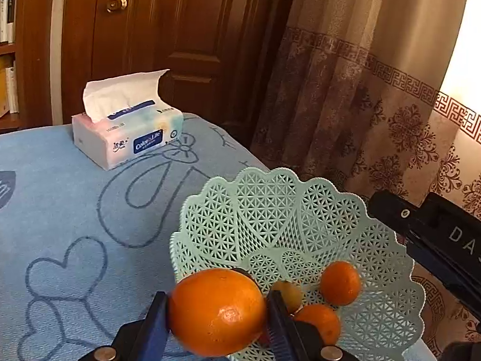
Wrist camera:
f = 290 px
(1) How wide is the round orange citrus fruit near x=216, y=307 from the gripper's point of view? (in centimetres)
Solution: 3.9 cm
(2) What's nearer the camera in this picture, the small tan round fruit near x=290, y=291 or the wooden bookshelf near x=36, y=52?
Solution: The small tan round fruit
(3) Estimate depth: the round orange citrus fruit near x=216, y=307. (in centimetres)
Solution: 10.6 cm
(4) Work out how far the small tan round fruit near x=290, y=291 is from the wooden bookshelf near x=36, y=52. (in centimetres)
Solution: 104.0 cm
